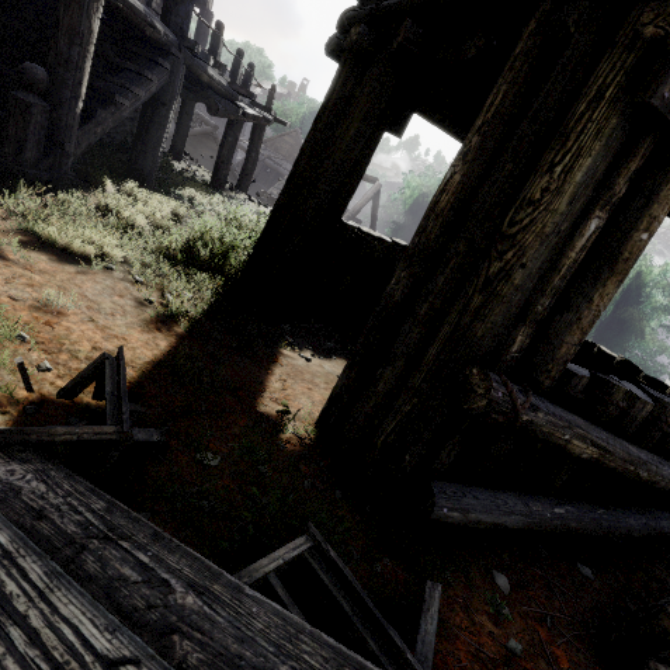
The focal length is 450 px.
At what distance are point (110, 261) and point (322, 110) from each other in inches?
102

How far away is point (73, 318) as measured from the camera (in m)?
2.96

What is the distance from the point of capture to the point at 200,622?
1.09 meters

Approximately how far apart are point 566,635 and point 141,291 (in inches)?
146

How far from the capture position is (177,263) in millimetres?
4780

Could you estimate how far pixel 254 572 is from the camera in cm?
150

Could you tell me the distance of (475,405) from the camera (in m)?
2.26

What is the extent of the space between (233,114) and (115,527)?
10732 mm

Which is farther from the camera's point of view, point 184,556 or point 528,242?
point 528,242

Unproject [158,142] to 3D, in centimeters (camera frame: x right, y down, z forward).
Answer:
(-297, -321, 733)

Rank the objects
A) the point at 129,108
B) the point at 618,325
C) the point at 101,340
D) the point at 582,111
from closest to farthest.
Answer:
the point at 582,111 → the point at 101,340 → the point at 129,108 → the point at 618,325

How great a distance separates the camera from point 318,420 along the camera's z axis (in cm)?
310

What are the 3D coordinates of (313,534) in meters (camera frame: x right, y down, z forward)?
(-0.09, 0.77, 1.74)

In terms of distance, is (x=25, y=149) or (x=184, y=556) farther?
(x=25, y=149)

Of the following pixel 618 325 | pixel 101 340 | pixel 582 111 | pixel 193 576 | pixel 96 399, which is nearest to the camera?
pixel 193 576

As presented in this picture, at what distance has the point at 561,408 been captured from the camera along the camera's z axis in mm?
2599

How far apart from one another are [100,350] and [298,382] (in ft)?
4.87

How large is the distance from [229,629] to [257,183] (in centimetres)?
4625

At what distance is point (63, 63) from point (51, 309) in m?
3.63

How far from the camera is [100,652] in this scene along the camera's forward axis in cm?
85

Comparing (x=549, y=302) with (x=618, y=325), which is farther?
(x=618, y=325)

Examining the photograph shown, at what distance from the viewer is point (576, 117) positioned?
211 centimetres

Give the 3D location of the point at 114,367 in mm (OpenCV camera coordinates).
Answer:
(-1114, 161, 2210)
